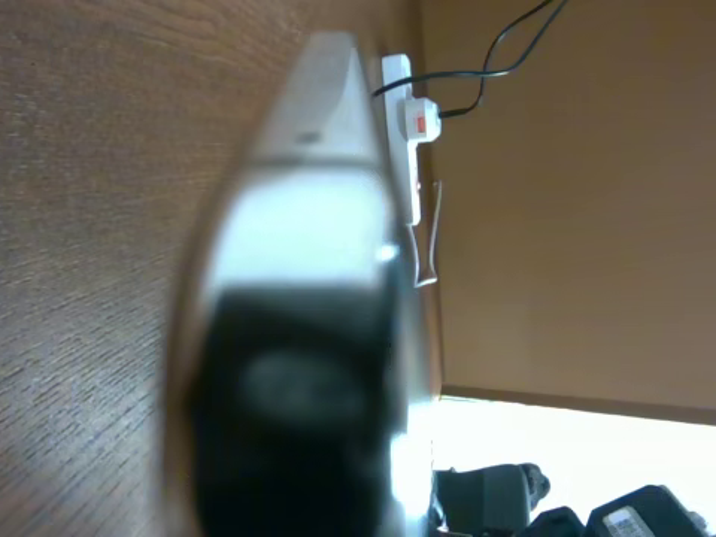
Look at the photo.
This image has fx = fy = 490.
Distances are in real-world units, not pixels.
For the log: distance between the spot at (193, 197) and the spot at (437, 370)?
81.8 centimetres

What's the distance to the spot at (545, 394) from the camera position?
98.8 centimetres

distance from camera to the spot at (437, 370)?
96.2 centimetres

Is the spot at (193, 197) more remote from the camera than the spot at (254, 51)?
no

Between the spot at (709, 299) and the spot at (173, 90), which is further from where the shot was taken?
the spot at (709, 299)

